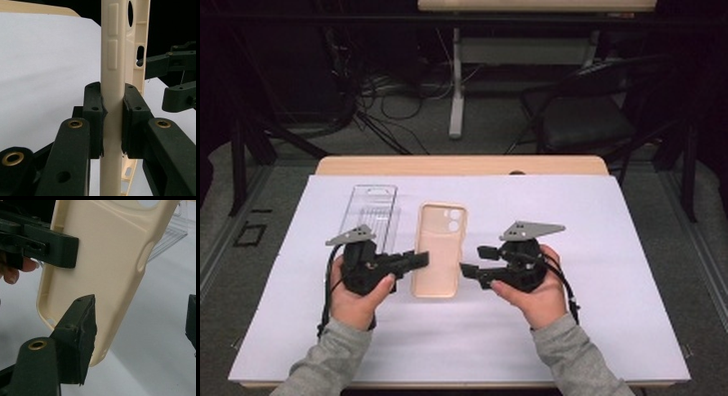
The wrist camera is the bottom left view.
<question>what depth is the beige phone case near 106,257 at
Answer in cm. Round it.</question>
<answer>12 cm.</answer>
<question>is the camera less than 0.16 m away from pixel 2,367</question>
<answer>No.</answer>
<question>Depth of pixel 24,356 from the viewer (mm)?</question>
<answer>63 mm.</answer>
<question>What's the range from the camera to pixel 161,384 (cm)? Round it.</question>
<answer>20 cm.</answer>
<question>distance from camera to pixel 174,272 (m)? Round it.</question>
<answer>0.29 m.</answer>
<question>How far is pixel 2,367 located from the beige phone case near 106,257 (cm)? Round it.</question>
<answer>25 cm.</answer>
